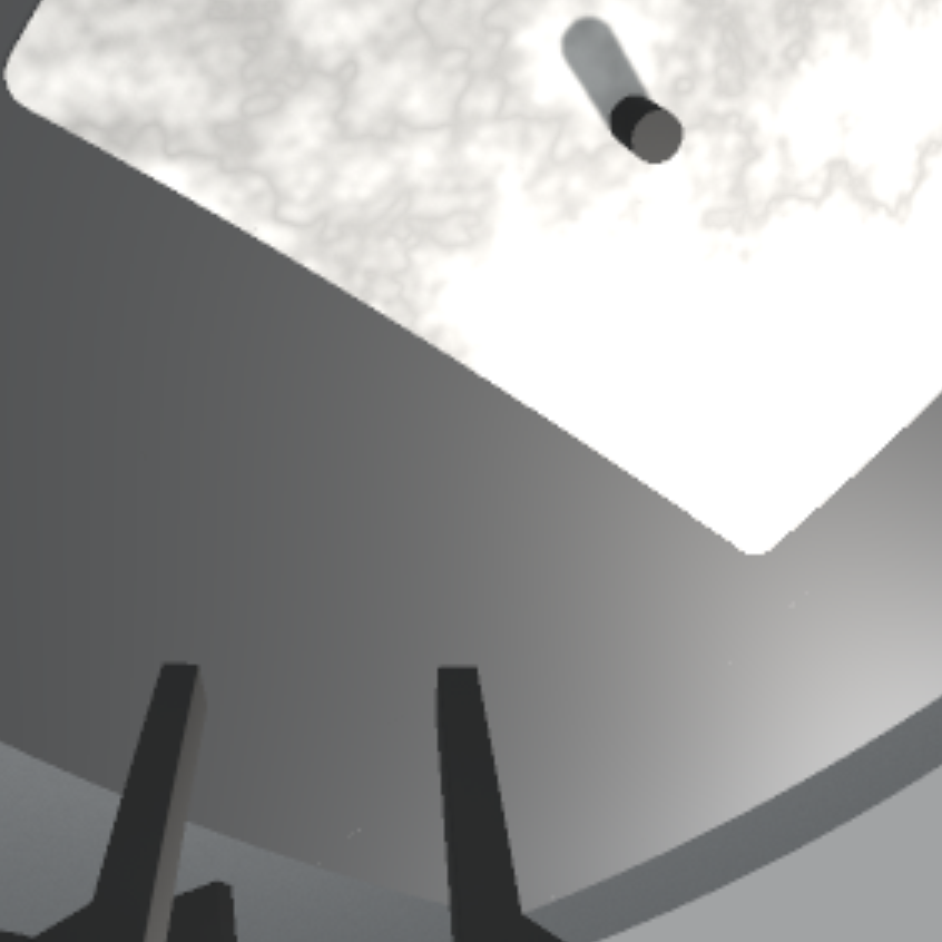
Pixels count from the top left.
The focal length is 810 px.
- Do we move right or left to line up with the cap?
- Right
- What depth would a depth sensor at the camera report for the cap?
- 196 mm
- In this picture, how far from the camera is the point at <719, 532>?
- 341 mm
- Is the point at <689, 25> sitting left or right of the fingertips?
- Right
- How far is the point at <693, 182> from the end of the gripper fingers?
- 186 mm
